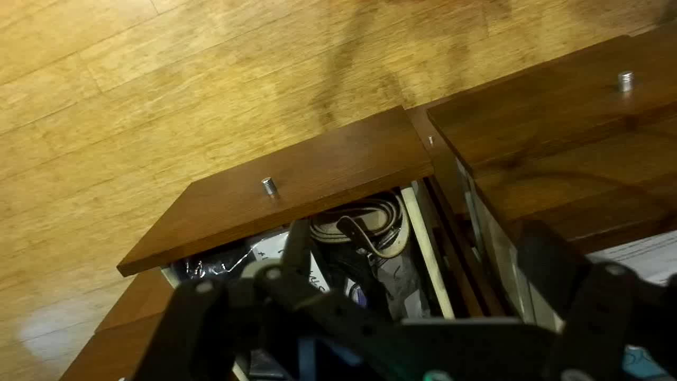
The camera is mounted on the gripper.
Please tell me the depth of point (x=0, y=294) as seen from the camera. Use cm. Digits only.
165.5
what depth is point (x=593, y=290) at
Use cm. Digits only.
10.1
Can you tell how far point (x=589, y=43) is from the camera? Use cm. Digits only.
123.3
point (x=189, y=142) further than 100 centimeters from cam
yes
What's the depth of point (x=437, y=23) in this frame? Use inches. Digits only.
47.2
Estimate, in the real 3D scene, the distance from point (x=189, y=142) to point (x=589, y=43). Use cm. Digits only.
136.1
